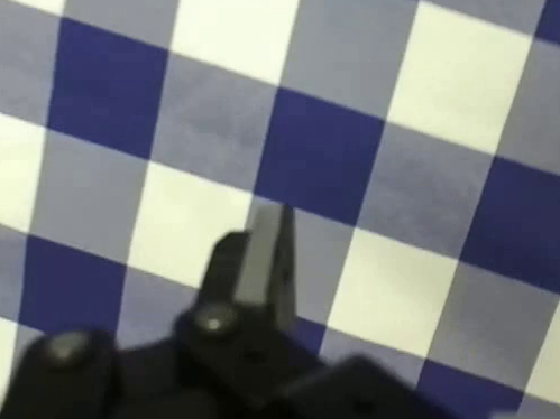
Quick one: depth of point (433,195)? Tell me briefly.
Answer: About 30.4 cm from the camera.
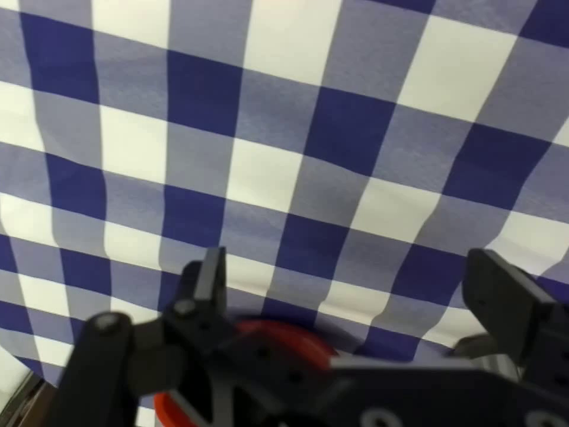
Quick one: depth of point (323,183)? Tell me briefly.
Answer: About 26.5 cm from the camera.
